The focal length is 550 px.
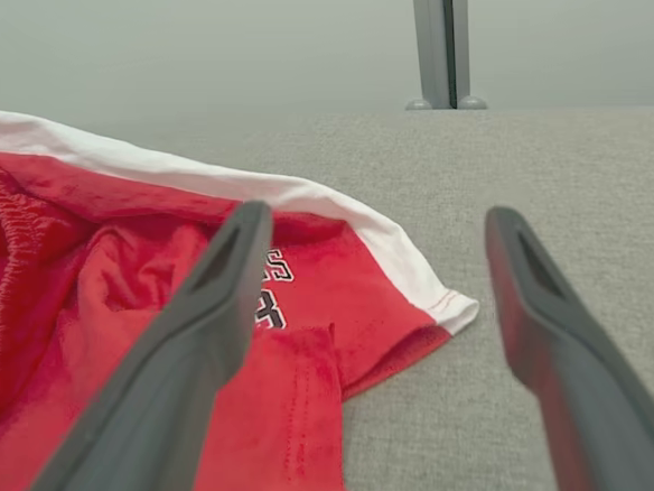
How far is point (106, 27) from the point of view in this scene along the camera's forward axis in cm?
78.2

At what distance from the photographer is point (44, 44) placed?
0.836m

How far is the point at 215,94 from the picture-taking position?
79.6 centimetres

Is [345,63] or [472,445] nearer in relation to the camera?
[472,445]

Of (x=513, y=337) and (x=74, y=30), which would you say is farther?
(x=74, y=30)

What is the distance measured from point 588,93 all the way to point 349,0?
1.043 feet

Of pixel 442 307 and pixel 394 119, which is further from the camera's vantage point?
pixel 394 119

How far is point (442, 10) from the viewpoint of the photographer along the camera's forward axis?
0.628 meters

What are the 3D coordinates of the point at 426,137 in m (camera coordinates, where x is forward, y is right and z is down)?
(0.369, 0.069, -0.075)

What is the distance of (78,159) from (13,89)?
79.5cm

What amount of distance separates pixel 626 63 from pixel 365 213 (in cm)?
51.9

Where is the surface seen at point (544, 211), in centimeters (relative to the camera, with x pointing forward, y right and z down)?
(27.4, 11.3, -1.8)

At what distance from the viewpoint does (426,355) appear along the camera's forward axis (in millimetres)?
217

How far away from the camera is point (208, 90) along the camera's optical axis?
2.607ft

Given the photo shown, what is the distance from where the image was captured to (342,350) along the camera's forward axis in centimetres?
21.5

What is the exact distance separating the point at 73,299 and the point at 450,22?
55.4 centimetres

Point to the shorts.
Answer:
(118, 332)

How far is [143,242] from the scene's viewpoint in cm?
26.4
